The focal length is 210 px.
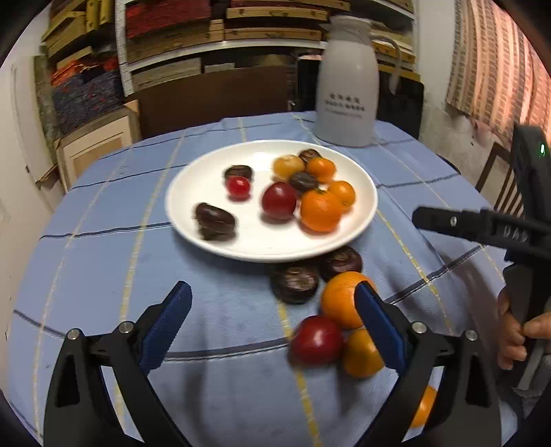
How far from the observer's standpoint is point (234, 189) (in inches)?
9.96

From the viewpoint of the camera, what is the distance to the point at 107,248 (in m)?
0.221

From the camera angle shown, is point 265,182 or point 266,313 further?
point 265,182

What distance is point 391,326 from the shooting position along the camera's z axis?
0.071 m

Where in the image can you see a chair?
(485, 172)

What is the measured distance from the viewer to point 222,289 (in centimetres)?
18.7

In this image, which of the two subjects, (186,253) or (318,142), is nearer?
(186,253)

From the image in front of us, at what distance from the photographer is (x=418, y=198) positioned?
28.3 centimetres

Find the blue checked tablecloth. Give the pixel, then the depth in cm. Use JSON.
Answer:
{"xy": [103, 248], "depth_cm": 22.1}

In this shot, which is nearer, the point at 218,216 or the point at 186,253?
the point at 218,216

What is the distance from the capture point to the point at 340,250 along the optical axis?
19.4 centimetres

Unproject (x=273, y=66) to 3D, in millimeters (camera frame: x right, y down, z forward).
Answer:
(5, -868, 908)

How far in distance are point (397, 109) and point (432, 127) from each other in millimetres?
305

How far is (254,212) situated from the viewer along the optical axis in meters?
0.251

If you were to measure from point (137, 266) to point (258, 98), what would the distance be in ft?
3.559

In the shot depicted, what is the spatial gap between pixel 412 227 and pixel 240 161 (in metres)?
0.277

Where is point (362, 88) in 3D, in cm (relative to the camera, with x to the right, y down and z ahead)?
(17.8, -27.3, 32.6)

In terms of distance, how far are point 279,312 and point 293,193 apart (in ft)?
0.395

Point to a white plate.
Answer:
(193, 206)

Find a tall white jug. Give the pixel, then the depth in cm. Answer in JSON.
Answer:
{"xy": [344, 89], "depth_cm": 33.6}

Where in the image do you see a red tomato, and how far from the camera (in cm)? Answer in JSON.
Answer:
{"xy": [317, 340], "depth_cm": 12.1}

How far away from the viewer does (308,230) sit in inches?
8.82
